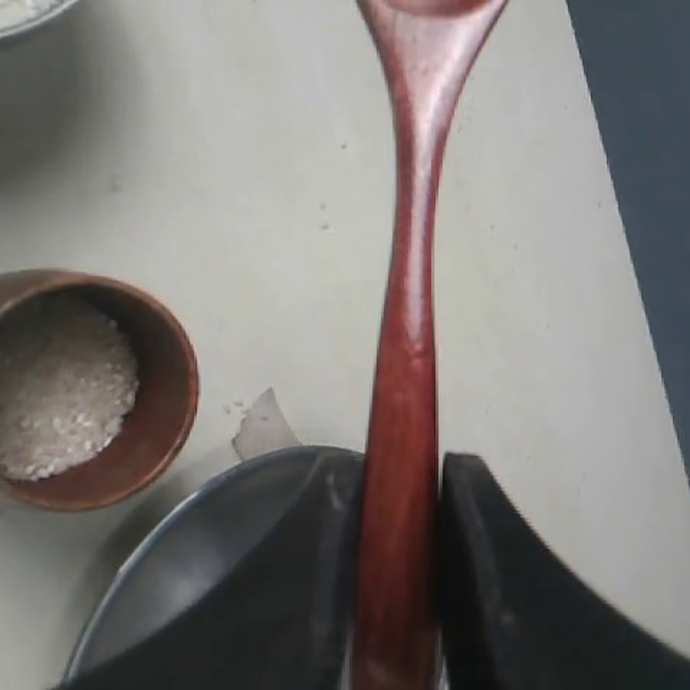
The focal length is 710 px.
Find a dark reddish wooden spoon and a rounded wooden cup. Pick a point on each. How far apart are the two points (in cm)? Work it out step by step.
Dark reddish wooden spoon: pixel (429, 39), depth ≈ 11.6 cm
Rounded wooden cup: pixel (151, 439), depth ≈ 23.0 cm
Difference across the image ≈ 12.1 cm
Depth difference = 23.0 - 11.6 = 11.4 cm
Total distance = sqrt(difference across the image^2 + depth difference^2) = sqrt(12.1^2 + 11.4^2) = 16.6 cm
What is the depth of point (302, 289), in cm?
34.6
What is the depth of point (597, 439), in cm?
51.9
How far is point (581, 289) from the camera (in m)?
0.513
